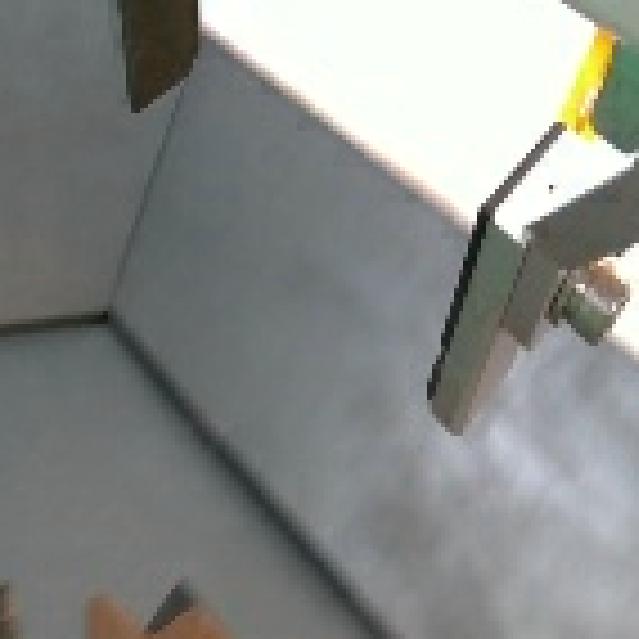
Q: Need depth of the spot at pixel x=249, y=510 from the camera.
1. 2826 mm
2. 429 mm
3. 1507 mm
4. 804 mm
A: 2
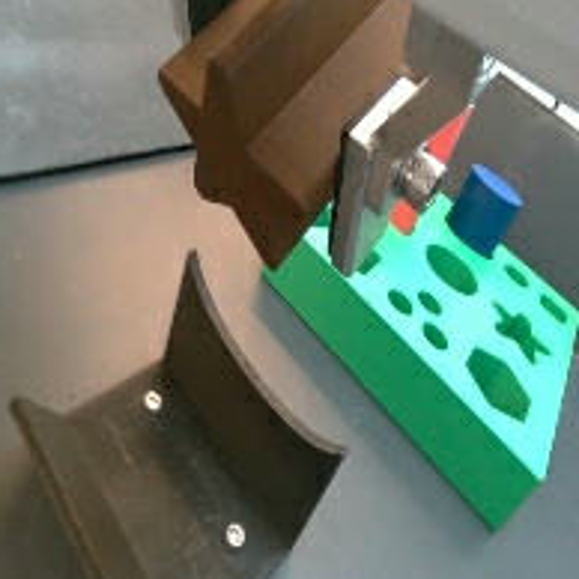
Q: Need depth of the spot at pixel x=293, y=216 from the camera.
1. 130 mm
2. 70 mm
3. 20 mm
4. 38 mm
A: 1
